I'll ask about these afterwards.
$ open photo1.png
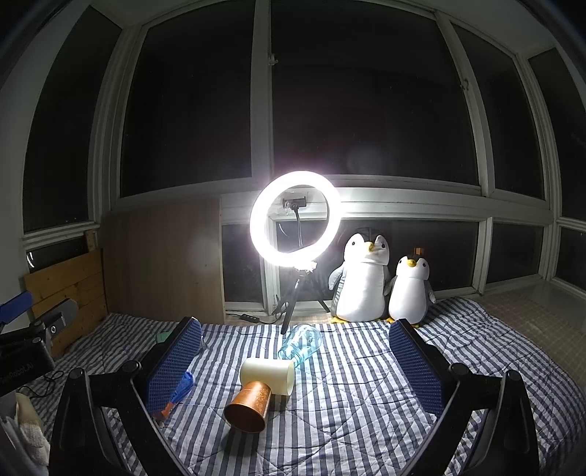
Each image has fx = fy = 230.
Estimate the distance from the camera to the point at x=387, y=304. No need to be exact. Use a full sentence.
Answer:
In camera coordinates, the point at x=387, y=304 has a depth of 679 millimeters.
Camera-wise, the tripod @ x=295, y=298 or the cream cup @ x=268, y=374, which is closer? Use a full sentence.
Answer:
In the depth comparison of the tripod @ x=295, y=298 and the cream cup @ x=268, y=374, the closer one is the cream cup.
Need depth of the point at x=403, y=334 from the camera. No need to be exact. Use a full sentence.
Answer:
Seen from the camera, the point at x=403, y=334 lies at a depth of 95 millimeters.
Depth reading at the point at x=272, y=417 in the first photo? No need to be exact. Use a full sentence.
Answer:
The range from the camera to the point at x=272, y=417 in the first photo is 334 millimeters.
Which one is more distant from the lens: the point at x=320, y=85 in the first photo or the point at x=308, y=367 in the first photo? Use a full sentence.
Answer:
Of the point at x=320, y=85 in the first photo and the point at x=308, y=367 in the first photo, the one farther from the camera is the point at x=320, y=85 in the first photo.
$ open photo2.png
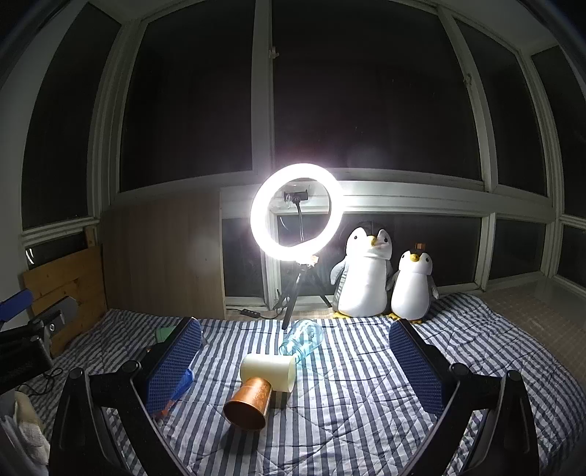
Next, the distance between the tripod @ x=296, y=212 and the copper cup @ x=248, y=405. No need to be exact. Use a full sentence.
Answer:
The vector from the tripod @ x=296, y=212 to the copper cup @ x=248, y=405 has a length of 528 millimeters.
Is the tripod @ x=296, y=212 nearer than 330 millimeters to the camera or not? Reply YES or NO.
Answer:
NO
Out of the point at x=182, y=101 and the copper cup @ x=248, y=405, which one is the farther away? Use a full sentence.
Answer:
Of the point at x=182, y=101 and the copper cup @ x=248, y=405, the one with the larger depth is the point at x=182, y=101.
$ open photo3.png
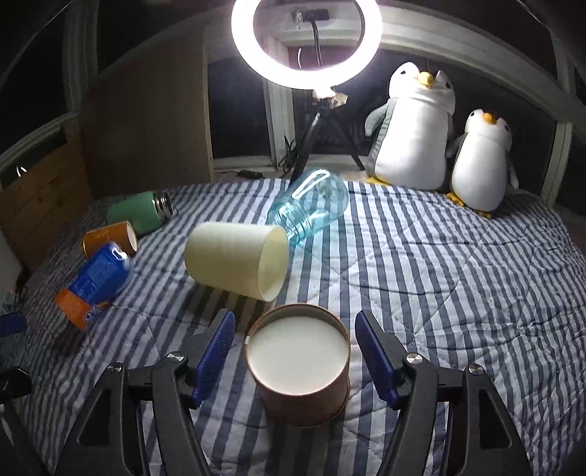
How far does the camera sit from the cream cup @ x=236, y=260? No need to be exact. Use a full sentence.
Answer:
The camera is separated from the cream cup @ x=236, y=260 by 197 millimeters.
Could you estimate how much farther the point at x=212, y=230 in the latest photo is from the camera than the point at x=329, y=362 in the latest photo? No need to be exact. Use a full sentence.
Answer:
Relative to the point at x=329, y=362 in the latest photo, the point at x=212, y=230 in the latest photo is further back by 119 millimeters.
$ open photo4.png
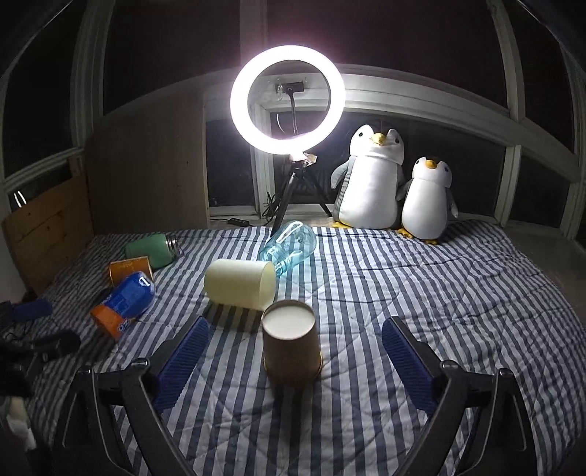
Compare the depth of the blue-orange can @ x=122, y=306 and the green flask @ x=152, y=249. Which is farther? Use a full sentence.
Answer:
As for the blue-orange can @ x=122, y=306 and the green flask @ x=152, y=249, the farther away is the green flask.
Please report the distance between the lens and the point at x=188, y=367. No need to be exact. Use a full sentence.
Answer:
From where the picture was taken, the point at x=188, y=367 is about 86 millimeters away.
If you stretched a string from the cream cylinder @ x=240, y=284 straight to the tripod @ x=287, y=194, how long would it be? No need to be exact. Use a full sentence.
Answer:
As the crow flies, the cream cylinder @ x=240, y=284 to the tripod @ x=287, y=194 is 315 millimeters.
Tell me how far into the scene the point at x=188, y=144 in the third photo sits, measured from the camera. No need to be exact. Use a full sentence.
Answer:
The point at x=188, y=144 in the third photo is at a depth of 432 millimeters.
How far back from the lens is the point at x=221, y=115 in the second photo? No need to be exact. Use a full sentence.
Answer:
From the lens, the point at x=221, y=115 in the second photo is about 645 millimeters away.
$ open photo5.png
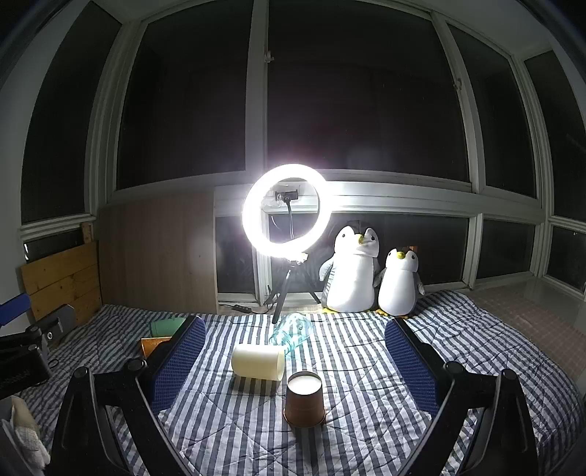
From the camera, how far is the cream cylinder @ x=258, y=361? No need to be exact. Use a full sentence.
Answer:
The depth of the cream cylinder @ x=258, y=361 is 400 millimeters.
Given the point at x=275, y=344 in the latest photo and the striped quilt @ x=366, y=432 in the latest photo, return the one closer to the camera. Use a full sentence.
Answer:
Between the striped quilt @ x=366, y=432 in the latest photo and the point at x=275, y=344 in the latest photo, the nearer to the camera turns out to be the striped quilt @ x=366, y=432 in the latest photo.
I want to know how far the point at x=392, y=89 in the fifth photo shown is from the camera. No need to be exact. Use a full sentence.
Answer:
The camera sees the point at x=392, y=89 in the fifth photo shown at a depth of 667 millimeters.
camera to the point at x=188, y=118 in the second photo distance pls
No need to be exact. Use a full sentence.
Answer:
Measured from the camera, the point at x=188, y=118 in the second photo is 648 millimeters away.
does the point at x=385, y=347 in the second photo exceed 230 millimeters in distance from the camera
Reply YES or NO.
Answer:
YES
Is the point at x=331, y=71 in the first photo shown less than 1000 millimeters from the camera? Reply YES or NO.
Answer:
YES
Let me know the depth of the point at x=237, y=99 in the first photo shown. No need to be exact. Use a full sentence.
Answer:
From where the picture was taken, the point at x=237, y=99 in the first photo shown is about 645 millimeters away.
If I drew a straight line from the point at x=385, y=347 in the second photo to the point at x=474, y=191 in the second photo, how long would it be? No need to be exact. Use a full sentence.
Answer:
The real-world distance between the point at x=385, y=347 in the second photo and the point at x=474, y=191 in the second photo is approximately 679 millimeters.
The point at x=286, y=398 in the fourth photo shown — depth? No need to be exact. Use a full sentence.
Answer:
The point at x=286, y=398 in the fourth photo shown has a depth from the camera of 219 millimeters.
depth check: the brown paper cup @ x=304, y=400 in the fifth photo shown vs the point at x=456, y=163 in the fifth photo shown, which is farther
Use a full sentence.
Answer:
Comparing the brown paper cup @ x=304, y=400 in the fifth photo shown with the point at x=456, y=163 in the fifth photo shown, the object at greater depth is the point at x=456, y=163 in the fifth photo shown.
